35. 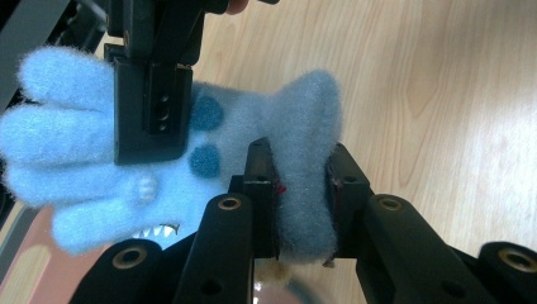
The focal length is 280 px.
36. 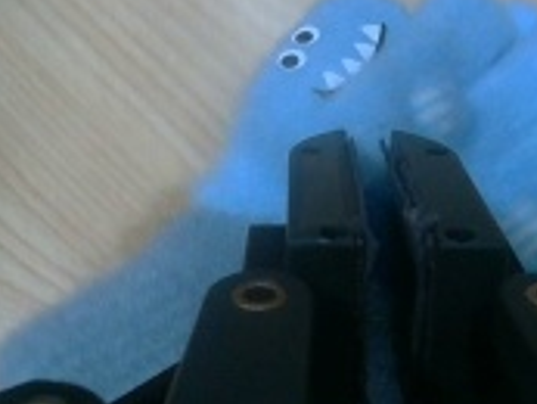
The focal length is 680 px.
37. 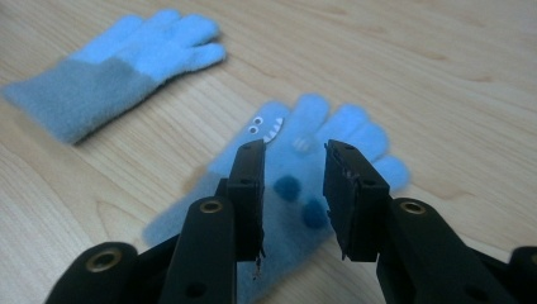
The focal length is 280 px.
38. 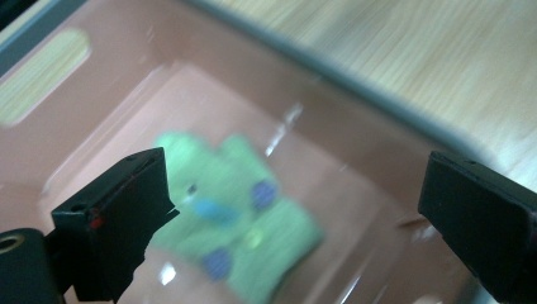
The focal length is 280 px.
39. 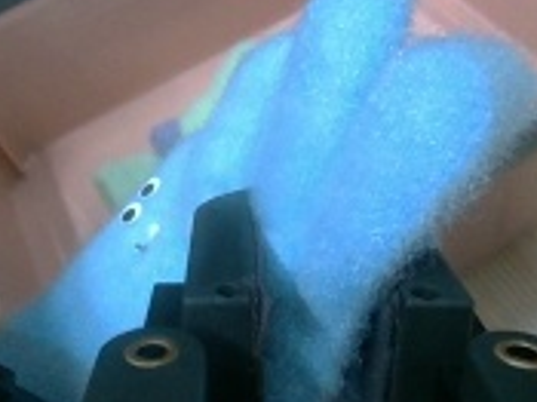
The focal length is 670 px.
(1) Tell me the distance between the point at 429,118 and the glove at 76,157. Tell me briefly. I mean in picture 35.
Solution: About 23.3 cm apart.
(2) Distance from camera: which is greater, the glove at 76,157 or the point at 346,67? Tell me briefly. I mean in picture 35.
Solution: I think the point at 346,67.
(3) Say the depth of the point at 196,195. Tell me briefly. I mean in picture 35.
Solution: Around 10.6 cm.
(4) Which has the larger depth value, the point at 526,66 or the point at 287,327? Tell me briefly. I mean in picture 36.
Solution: Looks like the point at 526,66.
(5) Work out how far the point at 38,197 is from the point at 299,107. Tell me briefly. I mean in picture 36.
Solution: Just about 7.1 cm.
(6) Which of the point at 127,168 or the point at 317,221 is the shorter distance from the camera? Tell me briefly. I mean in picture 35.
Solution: Pretty sure it's the point at 317,221.
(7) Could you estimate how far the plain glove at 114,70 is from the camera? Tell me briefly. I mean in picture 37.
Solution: The camera is 17.0 cm from the plain glove at 114,70.
